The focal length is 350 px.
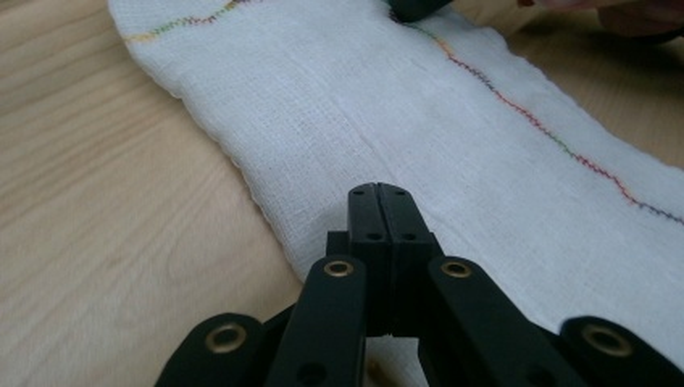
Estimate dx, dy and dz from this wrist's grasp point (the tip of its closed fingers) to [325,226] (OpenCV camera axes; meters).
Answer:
(-0.014, 0.002, -0.014)

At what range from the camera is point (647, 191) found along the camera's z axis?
0.145m

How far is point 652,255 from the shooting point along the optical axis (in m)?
0.113

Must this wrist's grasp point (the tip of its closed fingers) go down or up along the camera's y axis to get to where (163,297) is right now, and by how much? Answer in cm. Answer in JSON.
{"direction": "down", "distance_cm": 2.2}

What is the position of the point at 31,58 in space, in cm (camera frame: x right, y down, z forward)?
(-11.6, -5.1, 13.0)

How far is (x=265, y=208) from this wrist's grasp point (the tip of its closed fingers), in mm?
35

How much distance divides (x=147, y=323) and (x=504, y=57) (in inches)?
7.30

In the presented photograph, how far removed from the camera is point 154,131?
0.404 ft

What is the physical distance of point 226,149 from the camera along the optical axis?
12.2 cm

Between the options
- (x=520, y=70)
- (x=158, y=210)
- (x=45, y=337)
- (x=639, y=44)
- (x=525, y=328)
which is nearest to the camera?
(x=525, y=328)

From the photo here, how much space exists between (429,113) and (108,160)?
0.118m

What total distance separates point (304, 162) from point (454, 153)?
2.07 inches

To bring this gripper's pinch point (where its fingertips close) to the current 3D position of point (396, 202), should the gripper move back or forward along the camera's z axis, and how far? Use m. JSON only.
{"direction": "back", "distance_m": 0.024}

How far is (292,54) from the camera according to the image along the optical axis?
0.475ft

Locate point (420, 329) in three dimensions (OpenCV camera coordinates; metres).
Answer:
(0.017, 0.030, 0.077)

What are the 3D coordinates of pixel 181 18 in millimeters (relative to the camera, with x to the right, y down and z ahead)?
(-65, -71, 141)

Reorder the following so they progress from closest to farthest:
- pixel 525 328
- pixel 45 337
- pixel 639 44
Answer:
pixel 525 328 → pixel 45 337 → pixel 639 44

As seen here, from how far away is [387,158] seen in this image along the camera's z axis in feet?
0.377

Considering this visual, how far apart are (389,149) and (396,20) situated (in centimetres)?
8.4

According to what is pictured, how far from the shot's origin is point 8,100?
0.120m

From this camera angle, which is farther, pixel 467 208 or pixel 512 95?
pixel 512 95

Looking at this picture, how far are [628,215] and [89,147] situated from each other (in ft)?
0.639

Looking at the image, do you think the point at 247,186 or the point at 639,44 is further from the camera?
the point at 639,44

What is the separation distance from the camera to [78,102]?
4.88 inches

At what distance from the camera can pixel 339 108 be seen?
135 millimetres

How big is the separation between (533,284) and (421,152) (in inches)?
2.08

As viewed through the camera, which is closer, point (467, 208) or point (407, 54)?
point (467, 208)
